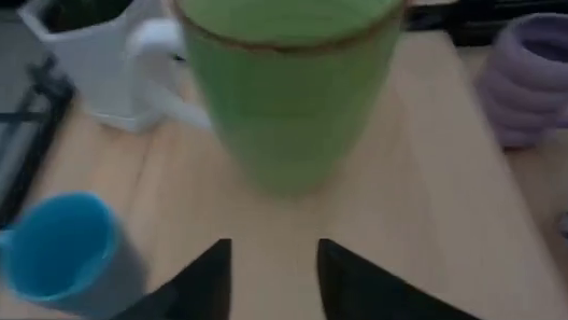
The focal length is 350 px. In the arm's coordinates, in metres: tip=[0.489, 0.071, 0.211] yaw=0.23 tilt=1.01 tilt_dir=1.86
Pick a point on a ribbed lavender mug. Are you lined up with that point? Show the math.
Ribbed lavender mug: pixel (534, 75)
Where the gripper would land if lowered vertically: (286, 318)
Offset right in the image ≈ 0.231 m
Offset up in the image ≈ 0.216 m
Image right, in the arm's axes = (cos(yaw), sin(yaw)) = (cos(0.23), sin(0.23)) = (0.974, 0.228)
Image up, in the arm's axes = (-sin(yaw), cos(yaw)) = (-0.228, 0.974)
Move = offset right · image right + offset up · image up = 0.231 · (0.974, 0.228) + 0.216 · (-0.228, 0.974) = (0.176, 0.263) m
Goal = tip + move = (0.489, 0.071) + (0.176, 0.263) = (0.665, 0.334) m
Length of the move = √(0.176² + 0.263²) = 0.316 m
Lined up (within 0.02 m)? 0.316 ≥ 0.02, so no
